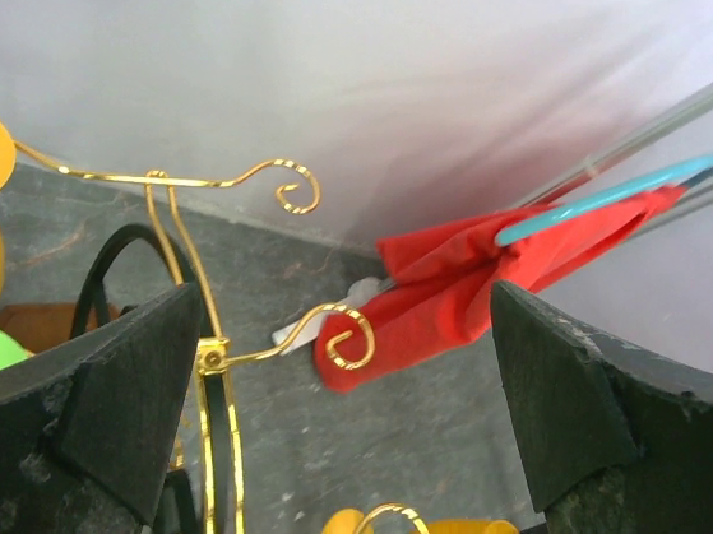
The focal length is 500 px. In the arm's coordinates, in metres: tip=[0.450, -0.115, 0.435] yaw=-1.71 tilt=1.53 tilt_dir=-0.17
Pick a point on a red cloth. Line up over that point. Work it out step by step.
Red cloth: pixel (443, 267)
Going straight down, the gripper lands at: (38, 486)
Error right in the image ≈ 0.245 m
Error up in the image ≈ 0.183 m
Image right, in the arm's axes = (cos(yaw), sin(yaw)) = (cos(-1.71), sin(-1.71)) = (-0.139, -0.990)
Image up, in the arm's axes = (-sin(yaw), cos(yaw)) = (0.990, -0.139)
Move = error right × image right + error up × image up = 0.245 × (-0.139, -0.990) + 0.183 × (0.990, -0.139) = (0.147, -0.268) m
Target = tip + move = (0.450, -0.115) + (0.147, -0.268) = (0.597, -0.383) m
Distance to move = √(0.147² + (-0.268)²) = 0.306 m
Lined up before the move (within 0.02 m)? 0.306 ≥ 0.02, so no
